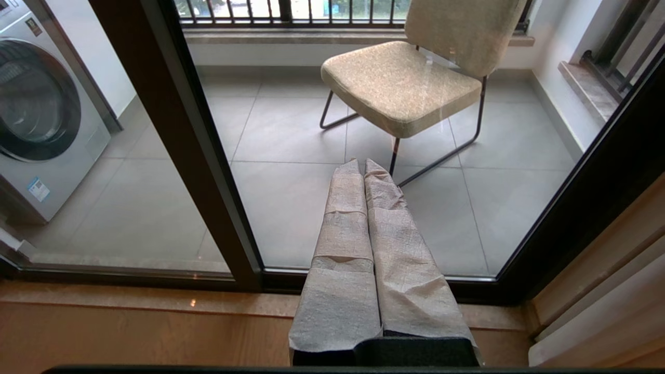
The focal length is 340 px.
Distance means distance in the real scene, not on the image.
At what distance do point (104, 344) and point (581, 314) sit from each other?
1420 millimetres

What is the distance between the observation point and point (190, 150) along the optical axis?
725 mm

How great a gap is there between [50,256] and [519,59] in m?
2.404

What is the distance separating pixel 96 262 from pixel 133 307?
0.824 feet

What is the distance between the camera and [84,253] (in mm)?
1297

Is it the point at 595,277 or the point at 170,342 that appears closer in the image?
the point at 595,277

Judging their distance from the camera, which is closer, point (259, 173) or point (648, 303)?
point (648, 303)

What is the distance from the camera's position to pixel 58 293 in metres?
1.239

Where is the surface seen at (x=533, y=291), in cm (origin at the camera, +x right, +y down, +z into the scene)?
(60.4, 27.9, 105.4)

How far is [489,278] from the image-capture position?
1.152 meters

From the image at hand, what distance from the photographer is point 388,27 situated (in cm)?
176.0

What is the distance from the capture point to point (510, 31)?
48.13 inches

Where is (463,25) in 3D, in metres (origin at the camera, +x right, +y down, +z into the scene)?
(0.503, -0.698, 1.341)

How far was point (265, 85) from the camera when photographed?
2.005 meters

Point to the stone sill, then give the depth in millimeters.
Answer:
(156, 304), 1205 millimeters

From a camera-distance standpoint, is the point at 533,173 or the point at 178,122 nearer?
the point at 178,122

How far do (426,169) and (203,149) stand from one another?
1.059 meters

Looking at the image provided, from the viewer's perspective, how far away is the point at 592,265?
0.829m
